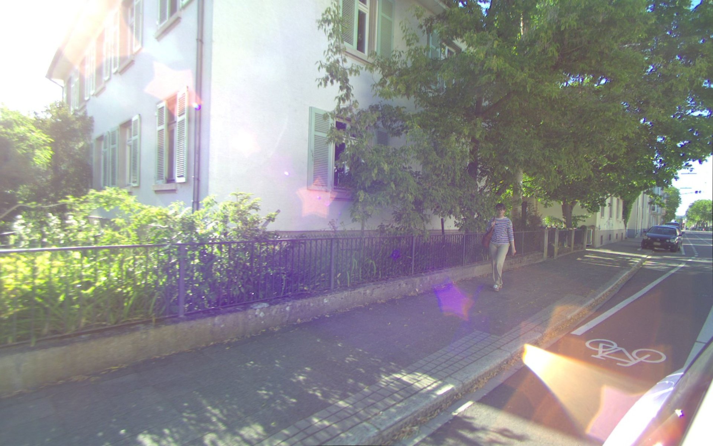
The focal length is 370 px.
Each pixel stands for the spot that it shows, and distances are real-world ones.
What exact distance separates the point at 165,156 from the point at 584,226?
1888 centimetres

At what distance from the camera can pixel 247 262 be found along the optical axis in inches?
171

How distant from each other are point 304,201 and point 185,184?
237 cm

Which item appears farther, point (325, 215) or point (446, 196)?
point (325, 215)

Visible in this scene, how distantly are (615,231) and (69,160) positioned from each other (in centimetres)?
3195

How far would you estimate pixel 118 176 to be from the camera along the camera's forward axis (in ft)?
35.0

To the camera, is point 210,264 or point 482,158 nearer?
point 210,264

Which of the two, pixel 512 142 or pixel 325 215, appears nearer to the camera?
pixel 512 142

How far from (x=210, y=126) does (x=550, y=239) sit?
12.7m

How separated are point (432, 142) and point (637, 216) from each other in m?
42.2

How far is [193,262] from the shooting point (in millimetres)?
3824

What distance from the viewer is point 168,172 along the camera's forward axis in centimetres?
846

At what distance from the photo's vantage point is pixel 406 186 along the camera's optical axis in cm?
693

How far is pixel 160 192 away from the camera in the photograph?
8239 mm

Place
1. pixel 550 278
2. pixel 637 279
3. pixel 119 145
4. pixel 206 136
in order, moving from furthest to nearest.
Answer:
pixel 119 145 → pixel 637 279 → pixel 550 278 → pixel 206 136

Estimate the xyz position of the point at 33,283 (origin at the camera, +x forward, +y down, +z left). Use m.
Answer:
(3.14, 0.53, 2.71)

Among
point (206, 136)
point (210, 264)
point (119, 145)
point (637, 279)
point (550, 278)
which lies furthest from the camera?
point (119, 145)

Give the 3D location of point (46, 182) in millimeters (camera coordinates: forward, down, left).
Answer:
(12022, -1134, 9944)

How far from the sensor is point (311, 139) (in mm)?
8017

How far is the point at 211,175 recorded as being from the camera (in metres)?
6.54

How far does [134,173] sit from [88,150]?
233 inches

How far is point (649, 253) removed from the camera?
18.4 meters

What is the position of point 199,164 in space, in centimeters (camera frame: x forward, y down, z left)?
(668, -94, 276)
